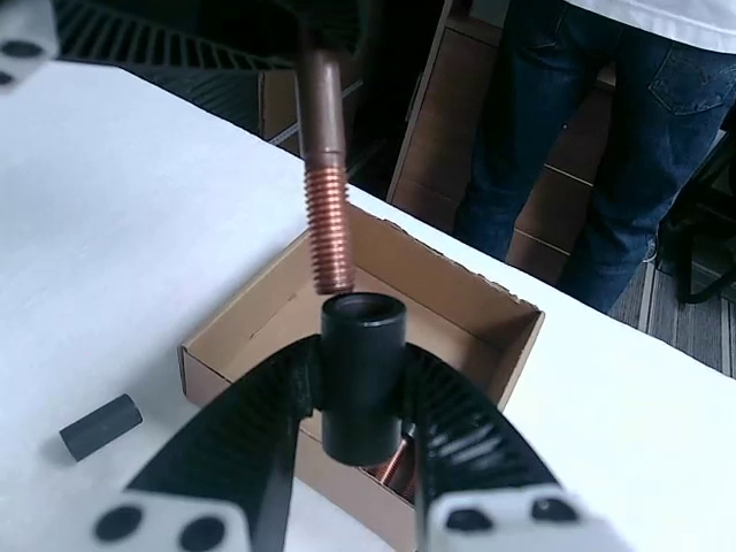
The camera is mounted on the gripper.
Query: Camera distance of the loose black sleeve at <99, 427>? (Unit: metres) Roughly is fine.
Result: The z-distance from the camera to the loose black sleeve at <99, 427> is 0.26 metres.
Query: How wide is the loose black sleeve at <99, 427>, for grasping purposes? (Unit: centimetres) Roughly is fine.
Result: From the image, the width of the loose black sleeve at <99, 427> is estimated at 2 centimetres.
